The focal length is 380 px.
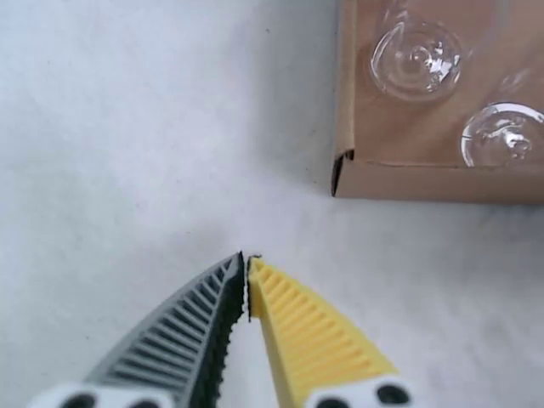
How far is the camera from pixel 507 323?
0.15 meters

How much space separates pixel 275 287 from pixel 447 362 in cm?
8.1

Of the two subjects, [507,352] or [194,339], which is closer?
[194,339]

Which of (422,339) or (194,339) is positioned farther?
(422,339)

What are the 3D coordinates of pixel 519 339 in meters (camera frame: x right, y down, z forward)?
(0.094, 0.052, 0.147)

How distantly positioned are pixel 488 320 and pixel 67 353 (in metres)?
0.18

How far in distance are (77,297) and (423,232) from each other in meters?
0.15

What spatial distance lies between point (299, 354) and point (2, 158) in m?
0.19

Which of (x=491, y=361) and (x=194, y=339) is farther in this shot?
(x=491, y=361)

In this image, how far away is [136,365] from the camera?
85 millimetres

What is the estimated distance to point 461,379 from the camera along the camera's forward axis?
146mm

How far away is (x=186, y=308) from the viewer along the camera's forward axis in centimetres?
10.6

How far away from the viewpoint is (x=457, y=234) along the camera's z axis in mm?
159

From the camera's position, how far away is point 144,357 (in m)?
0.09

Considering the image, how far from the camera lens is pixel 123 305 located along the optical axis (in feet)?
0.56

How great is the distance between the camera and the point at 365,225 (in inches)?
6.47

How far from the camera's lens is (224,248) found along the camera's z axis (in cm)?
17.0

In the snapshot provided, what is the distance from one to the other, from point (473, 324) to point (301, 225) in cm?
7.8

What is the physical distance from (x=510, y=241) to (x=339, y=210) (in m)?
0.07

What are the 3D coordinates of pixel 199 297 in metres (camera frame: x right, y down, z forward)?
(-0.021, 0.026, 0.108)

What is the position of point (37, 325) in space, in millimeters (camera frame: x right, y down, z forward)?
(-107, 55, 174)
